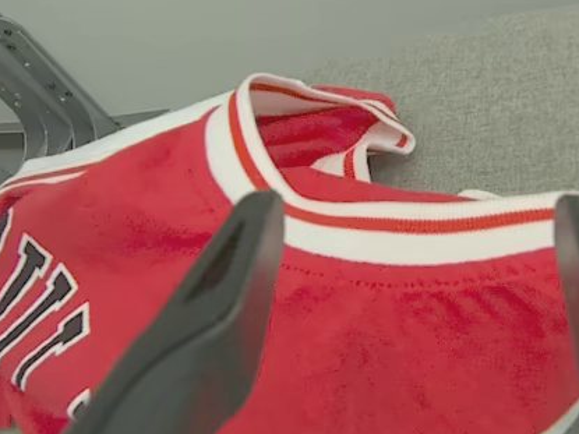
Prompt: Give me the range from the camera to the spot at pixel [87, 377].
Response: about 19.1 cm

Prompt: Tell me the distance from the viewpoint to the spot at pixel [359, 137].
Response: about 22.9 cm

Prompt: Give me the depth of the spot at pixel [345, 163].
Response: about 20.5 cm

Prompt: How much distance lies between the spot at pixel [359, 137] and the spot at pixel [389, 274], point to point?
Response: about 8.5 cm

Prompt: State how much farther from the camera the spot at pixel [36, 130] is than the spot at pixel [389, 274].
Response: about 69.9 cm

